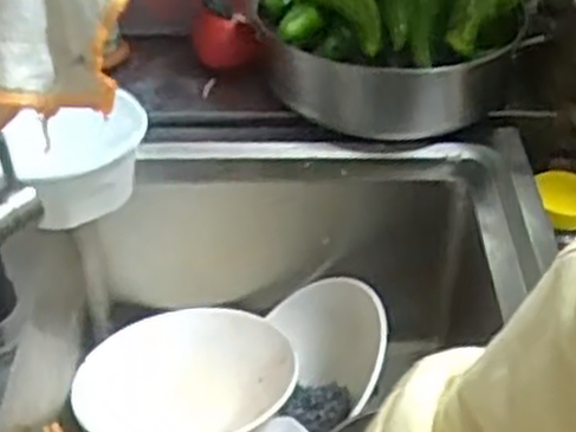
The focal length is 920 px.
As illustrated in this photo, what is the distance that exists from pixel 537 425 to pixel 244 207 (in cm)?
71.2

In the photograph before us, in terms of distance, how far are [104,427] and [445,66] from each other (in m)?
0.51

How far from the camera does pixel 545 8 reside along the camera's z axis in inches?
41.57

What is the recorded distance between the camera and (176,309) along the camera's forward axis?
3.450 feet

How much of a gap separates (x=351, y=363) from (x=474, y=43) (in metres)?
0.36

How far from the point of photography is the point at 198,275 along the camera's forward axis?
1.06 meters

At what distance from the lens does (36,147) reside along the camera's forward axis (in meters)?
0.86

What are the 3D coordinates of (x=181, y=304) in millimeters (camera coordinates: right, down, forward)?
(-124, 105, 1089)

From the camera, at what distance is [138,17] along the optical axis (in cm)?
111.1

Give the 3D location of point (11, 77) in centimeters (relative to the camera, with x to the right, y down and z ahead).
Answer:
(-15.0, -7.4, 53.2)

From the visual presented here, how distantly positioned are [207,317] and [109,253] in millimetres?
127

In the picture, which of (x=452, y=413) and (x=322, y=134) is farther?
(x=322, y=134)

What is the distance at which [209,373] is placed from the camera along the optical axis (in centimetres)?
100.3

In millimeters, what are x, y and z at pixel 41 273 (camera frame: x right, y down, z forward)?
(-266, 65, 1032)

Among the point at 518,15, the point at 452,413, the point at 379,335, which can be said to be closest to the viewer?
the point at 452,413

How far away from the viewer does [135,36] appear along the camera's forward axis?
1.13 meters

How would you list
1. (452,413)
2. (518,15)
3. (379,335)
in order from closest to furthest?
(452,413), (379,335), (518,15)

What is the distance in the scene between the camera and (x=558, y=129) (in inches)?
40.93

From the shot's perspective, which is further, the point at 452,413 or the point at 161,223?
the point at 161,223

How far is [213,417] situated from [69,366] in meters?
0.22

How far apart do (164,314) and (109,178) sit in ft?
0.72

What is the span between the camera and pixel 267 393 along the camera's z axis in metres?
0.99
